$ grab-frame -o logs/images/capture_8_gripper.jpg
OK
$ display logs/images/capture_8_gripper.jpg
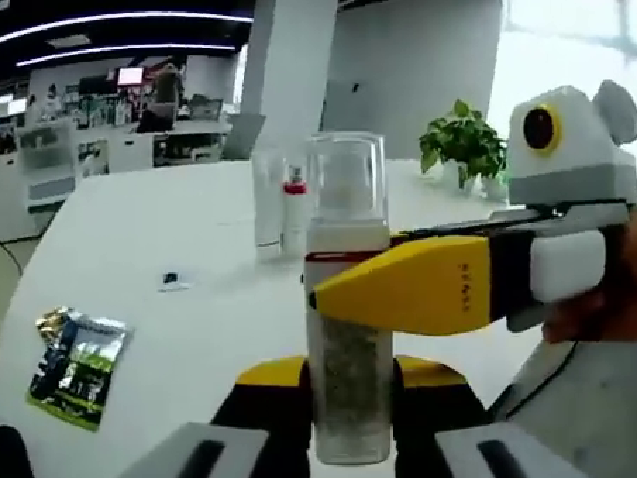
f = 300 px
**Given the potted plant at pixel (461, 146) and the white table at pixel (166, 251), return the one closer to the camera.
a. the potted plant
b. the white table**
b

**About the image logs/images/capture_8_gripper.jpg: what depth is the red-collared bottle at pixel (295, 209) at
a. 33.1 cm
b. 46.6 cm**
b

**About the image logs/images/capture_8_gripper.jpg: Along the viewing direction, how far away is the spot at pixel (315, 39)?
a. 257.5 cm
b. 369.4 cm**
a

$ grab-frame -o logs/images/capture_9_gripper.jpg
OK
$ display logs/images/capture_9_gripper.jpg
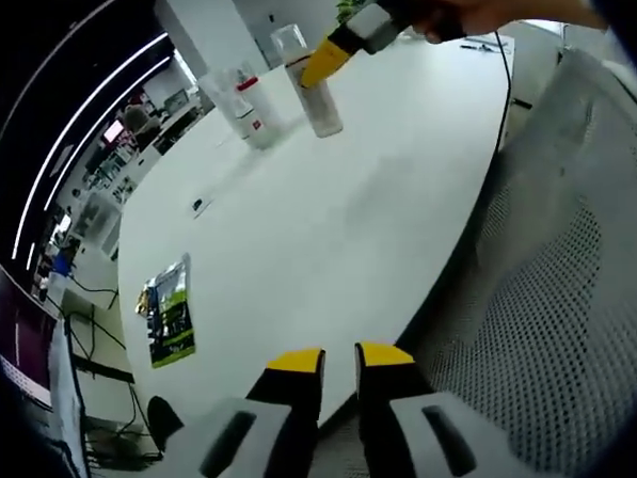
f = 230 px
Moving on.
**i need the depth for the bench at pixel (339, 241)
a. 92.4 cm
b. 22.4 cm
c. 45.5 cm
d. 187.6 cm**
b

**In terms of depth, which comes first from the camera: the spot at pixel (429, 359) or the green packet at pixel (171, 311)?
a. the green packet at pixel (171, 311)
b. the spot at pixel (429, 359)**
b

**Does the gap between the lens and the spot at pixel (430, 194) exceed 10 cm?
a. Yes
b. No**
a

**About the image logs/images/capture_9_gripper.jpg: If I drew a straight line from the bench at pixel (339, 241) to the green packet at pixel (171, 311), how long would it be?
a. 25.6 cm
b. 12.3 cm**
a

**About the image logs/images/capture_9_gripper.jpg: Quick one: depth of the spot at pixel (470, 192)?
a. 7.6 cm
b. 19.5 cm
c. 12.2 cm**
b

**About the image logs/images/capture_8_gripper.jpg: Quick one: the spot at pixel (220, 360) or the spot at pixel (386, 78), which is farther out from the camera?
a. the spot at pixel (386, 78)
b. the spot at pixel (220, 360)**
a

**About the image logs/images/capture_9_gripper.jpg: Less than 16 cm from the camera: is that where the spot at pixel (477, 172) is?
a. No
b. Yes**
a

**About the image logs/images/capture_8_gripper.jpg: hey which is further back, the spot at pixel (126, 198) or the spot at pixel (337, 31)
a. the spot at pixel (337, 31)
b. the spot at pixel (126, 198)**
a

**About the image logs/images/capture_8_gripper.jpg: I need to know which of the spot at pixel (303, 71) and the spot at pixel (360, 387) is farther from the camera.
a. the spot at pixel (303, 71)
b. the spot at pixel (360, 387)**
a

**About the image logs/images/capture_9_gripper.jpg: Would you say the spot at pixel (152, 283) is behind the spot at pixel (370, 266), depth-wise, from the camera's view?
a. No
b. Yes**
b

